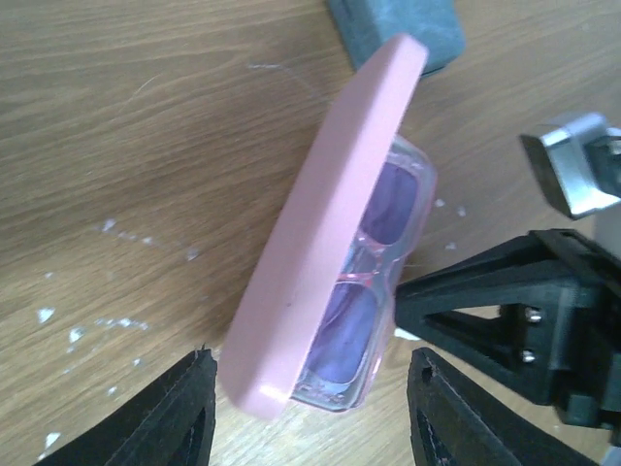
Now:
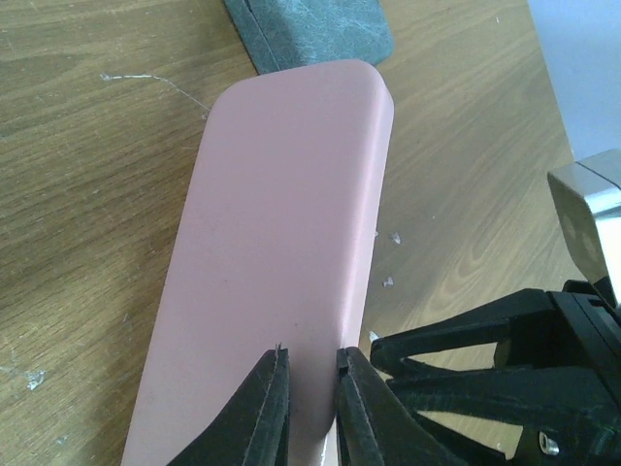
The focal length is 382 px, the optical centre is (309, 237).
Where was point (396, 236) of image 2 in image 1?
[461, 209]
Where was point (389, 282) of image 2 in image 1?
[451, 246]
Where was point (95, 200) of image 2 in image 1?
[236, 146]
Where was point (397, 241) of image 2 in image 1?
[462, 213]
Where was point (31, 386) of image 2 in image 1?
[189, 258]
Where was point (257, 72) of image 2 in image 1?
[353, 66]
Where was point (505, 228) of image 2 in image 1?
[578, 223]
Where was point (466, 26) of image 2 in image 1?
[548, 33]
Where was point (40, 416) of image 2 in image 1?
[192, 278]
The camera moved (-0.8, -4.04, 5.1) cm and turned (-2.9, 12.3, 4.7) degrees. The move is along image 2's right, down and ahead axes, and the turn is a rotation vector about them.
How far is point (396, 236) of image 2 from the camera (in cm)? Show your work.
In image 1: (461, 209)
Lens distortion: small
With the camera's turn undone = (461, 209) rotated by (2.9, -12.3, -4.7) degrees = (369, 183)
Shift in y = 183 - 236 = -53 px
Pixels from centre = 183 - 237 = -54 px
Depth = (focal length * move down - pixels from centre * move ahead) / shift = (382 * (-4.04) - (-54) * 5.1) / (-53) = (-1543.28 - (-275.4)) / (-53) = -1267.88 / (-53) = 23.9 cm
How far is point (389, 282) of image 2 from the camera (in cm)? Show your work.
In image 1: (451, 246)
Lens distortion: small
With the camera's turn undone = (451, 246) rotated by (2.9, -12.3, -4.7) degrees = (363, 219)
Shift in y = 219 - 282 = -63 px
Pixels from centre = 219 - 237 = -18 px
Depth = (focal length * move down - pixels from centre * move ahead) / shift = (382 * (-4.04) - (-18) * 5.1) / (-63) = (-1543.28 - (-91.8)) / (-63) = -1451.48 / (-63) = 23.0 cm
